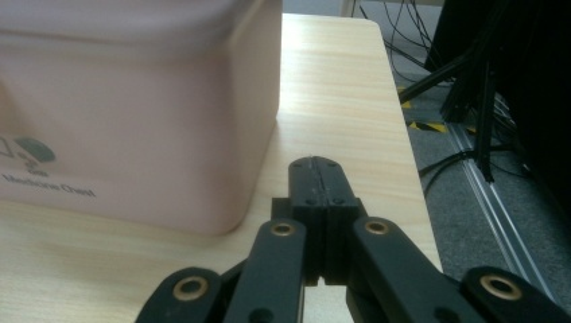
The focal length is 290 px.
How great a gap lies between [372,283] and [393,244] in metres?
0.01

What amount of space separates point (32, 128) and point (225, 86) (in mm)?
95

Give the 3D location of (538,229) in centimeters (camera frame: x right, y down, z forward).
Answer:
(82.0, 22.0, 94.0)

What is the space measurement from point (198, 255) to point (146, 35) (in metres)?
0.13

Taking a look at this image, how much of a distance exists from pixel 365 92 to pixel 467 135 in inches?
45.94

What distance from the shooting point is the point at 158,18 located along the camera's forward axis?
3.57 inches

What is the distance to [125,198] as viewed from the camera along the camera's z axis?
16.8 cm

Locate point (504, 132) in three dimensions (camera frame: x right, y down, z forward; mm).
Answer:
(903, -120, 1195)

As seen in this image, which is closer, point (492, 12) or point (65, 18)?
point (65, 18)

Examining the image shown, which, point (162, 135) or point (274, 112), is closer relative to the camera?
point (162, 135)

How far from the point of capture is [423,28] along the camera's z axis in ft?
5.16

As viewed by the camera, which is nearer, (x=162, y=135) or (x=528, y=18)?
(x=162, y=135)

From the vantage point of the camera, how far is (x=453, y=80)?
1.38 meters

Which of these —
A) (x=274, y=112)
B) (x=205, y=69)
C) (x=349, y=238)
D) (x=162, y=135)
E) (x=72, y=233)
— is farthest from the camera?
(x=274, y=112)

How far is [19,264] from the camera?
172mm

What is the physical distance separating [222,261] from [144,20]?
5.30 inches

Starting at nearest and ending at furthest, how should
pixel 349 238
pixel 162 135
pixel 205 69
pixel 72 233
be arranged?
pixel 349 238, pixel 205 69, pixel 162 135, pixel 72 233

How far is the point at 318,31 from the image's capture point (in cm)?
41.2

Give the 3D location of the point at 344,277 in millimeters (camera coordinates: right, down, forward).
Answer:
(16, 32, 80)

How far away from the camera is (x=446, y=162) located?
43.95 inches

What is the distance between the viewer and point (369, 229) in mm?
71

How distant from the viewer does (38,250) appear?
0.584 feet

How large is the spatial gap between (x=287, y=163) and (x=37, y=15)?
6.71 inches
